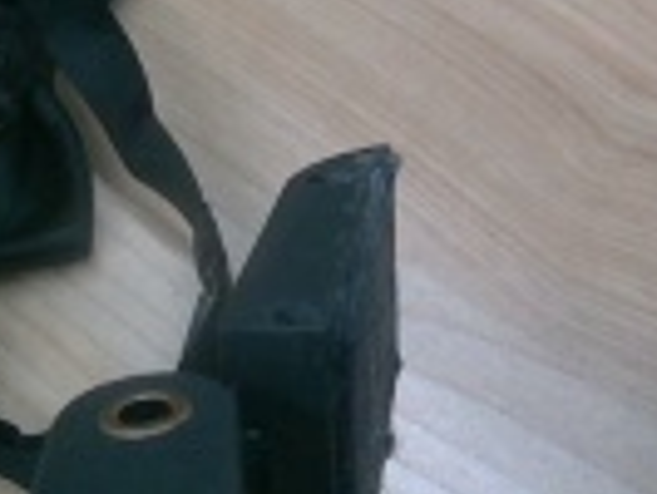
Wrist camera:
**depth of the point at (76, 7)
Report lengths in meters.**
0.220

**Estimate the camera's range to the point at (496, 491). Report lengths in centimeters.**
17.2

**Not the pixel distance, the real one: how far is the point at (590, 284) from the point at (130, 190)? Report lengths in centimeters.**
9.4

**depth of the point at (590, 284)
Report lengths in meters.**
0.191

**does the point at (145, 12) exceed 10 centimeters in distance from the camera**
yep

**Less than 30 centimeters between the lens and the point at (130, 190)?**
yep

